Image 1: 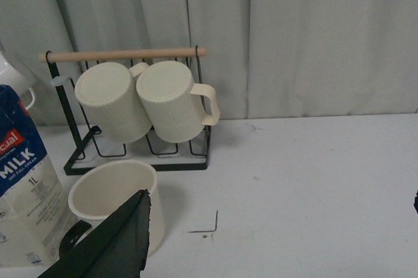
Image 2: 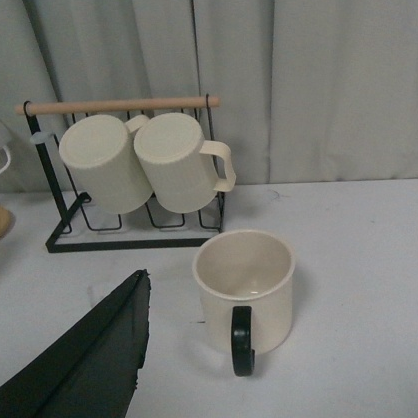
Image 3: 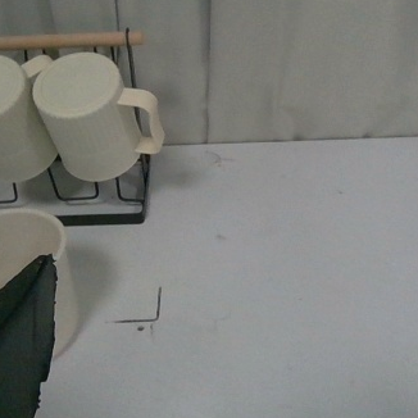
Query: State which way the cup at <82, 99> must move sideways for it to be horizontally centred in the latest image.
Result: Right
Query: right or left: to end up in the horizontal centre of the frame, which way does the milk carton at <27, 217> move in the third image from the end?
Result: Right
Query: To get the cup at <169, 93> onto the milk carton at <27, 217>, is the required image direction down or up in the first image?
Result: Down
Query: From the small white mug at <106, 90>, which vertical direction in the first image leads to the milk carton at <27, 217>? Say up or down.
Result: Down
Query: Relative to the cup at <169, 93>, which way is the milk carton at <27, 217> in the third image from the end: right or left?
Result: Left
